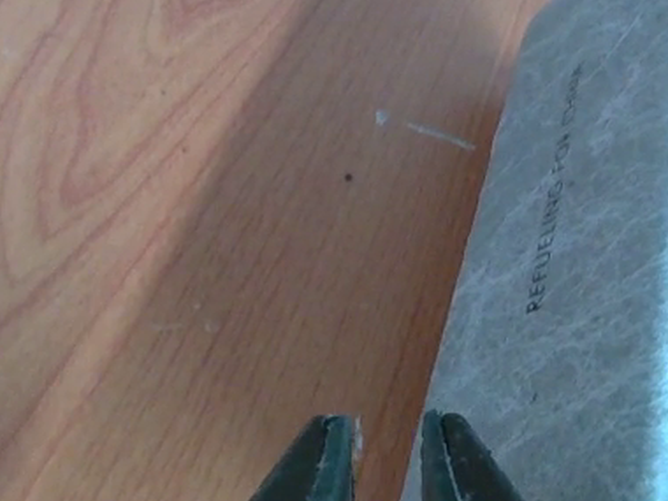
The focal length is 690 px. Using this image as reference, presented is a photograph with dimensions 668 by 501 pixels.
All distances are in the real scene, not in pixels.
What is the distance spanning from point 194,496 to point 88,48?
0.369 ft

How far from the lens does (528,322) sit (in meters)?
0.13

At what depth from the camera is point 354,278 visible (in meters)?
0.18

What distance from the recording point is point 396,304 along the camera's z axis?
0.18 m

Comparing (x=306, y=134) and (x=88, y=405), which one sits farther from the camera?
(x=306, y=134)

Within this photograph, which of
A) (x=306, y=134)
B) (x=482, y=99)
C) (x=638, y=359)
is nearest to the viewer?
(x=638, y=359)

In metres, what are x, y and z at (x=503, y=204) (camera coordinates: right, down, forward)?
(0.041, -0.011, 0.162)

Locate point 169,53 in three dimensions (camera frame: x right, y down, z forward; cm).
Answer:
(-4.4, -5.3, 18.5)

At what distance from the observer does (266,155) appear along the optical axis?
0.18 metres

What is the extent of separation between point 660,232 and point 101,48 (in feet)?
0.47

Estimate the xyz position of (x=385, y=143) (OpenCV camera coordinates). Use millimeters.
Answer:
(15, -31, 198)

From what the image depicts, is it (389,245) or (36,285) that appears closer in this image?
(36,285)

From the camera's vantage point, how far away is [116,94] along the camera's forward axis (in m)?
0.18

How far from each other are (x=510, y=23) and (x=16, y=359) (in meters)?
0.18

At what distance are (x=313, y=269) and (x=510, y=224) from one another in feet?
0.17

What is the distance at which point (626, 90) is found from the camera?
5.36 inches

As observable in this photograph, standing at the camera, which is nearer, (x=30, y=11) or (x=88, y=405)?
(x=88, y=405)

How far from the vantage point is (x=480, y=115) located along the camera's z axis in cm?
21.4

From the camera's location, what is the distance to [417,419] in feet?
0.57

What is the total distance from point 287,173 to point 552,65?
0.07 metres

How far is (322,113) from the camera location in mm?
195

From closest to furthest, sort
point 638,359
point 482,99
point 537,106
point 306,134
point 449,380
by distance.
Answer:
1. point 638,359
2. point 449,380
3. point 537,106
4. point 306,134
5. point 482,99

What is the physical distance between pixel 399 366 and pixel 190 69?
0.316ft
